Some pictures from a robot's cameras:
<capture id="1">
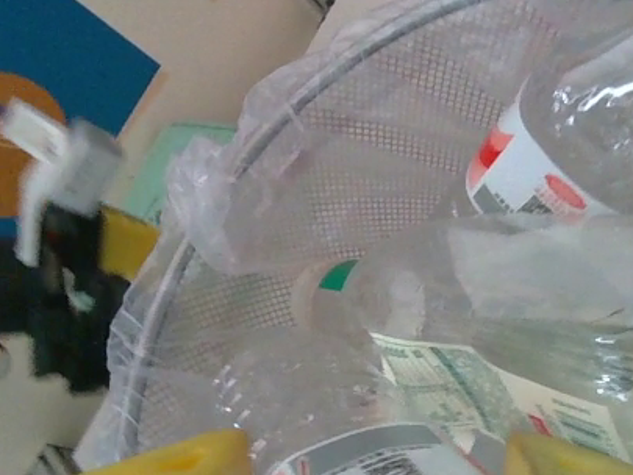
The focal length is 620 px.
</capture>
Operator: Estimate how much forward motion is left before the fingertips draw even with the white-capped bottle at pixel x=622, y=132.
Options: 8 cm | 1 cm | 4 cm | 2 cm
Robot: 8 cm
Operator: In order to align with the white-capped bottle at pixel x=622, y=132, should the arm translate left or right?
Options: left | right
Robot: right
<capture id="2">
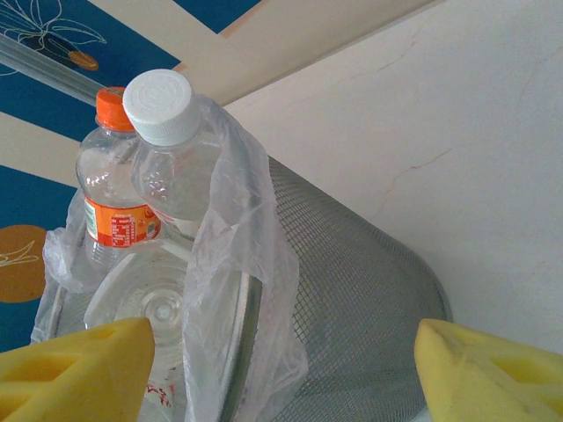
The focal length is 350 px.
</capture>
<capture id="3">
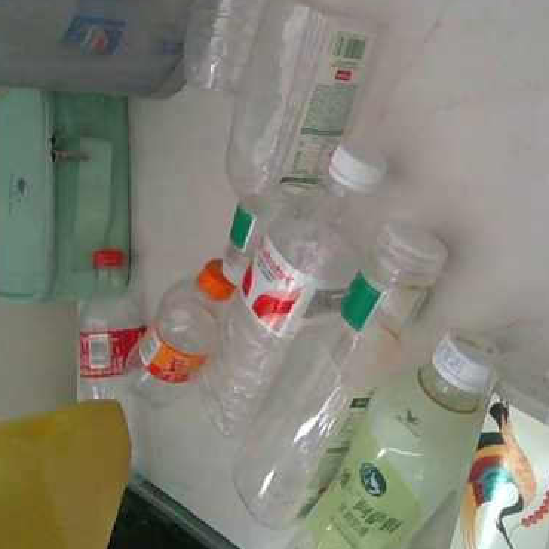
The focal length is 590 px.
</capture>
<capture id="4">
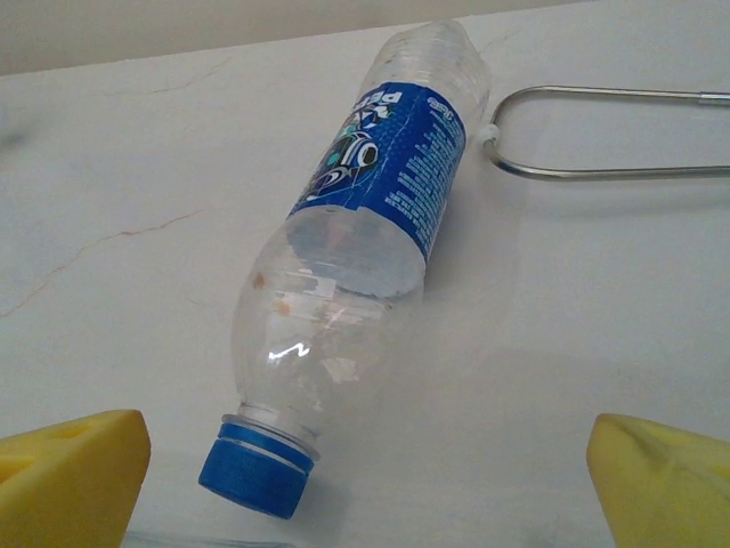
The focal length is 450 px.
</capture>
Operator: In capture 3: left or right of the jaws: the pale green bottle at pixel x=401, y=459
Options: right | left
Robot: right
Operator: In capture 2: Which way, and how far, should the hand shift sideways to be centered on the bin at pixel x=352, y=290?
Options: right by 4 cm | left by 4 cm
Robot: right by 4 cm
